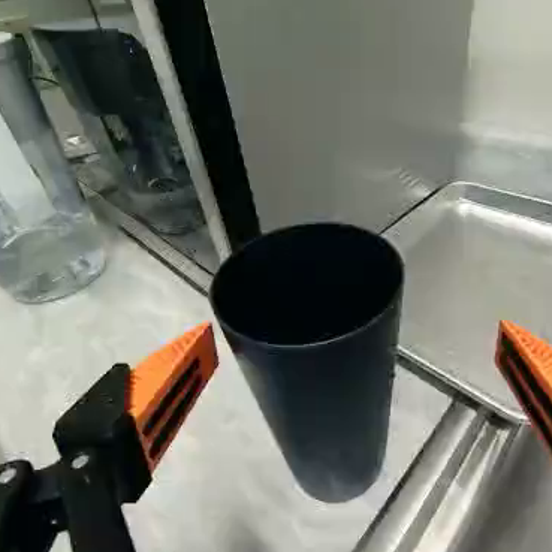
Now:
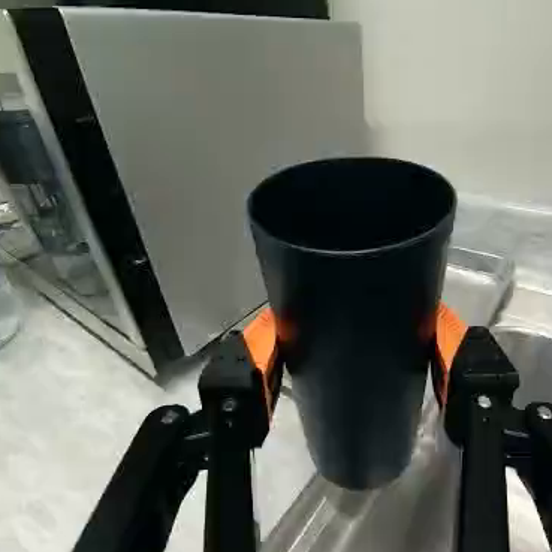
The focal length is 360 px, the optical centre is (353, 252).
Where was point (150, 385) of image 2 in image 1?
hidden
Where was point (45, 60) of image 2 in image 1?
out of view
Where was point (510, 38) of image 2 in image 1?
out of view
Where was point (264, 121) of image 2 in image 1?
[372, 45]
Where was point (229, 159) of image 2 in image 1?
[336, 90]
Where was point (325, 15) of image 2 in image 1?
out of view
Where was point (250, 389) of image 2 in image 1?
on the gripper
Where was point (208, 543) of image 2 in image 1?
on the gripper
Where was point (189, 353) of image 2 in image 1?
hidden
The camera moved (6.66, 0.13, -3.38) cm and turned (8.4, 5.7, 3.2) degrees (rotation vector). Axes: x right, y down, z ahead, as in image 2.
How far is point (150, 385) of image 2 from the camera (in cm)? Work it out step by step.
Match in image 1: hidden, so can't triangulate
Estimated depth ≈ 37.0 cm
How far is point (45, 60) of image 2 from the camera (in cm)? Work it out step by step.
Match in image 1: out of view, so can't triangulate
Estimated depth ≈ 21.5 cm
